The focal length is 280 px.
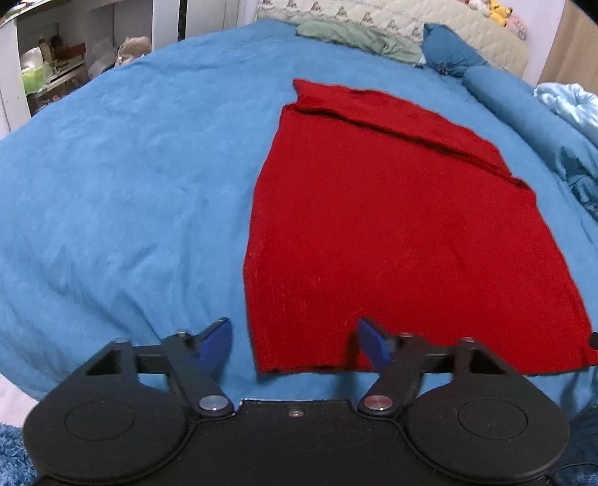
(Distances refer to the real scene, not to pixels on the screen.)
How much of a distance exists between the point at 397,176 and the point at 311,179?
101mm

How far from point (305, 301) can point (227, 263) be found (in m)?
0.057

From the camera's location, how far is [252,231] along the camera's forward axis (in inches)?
7.70

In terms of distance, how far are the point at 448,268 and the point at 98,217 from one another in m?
0.292

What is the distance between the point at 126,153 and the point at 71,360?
209 mm

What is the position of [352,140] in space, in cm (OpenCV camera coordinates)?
(7.0, -14.3, 30.9)

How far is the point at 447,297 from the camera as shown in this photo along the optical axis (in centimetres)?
19.1

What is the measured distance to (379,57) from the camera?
952mm

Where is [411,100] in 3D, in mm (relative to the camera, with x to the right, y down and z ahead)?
(280, -381, 539)

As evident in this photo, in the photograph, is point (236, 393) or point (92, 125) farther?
point (92, 125)

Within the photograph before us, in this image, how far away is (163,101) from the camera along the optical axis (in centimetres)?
31.7

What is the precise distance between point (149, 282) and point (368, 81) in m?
0.664

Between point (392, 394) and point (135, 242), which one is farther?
point (135, 242)

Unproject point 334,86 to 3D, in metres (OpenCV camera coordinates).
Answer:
(0.077, -0.334, 0.457)

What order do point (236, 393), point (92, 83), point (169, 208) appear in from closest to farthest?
point (236, 393), point (169, 208), point (92, 83)

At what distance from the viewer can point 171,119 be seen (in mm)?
285

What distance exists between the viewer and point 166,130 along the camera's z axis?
26.6 centimetres

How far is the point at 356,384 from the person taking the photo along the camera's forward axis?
148mm

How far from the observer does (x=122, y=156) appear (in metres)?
0.226

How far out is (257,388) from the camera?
13.9 centimetres

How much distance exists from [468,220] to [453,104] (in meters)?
0.666

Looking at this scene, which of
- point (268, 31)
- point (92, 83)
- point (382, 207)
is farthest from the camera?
point (268, 31)

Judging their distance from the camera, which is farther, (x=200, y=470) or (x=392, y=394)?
(x=392, y=394)
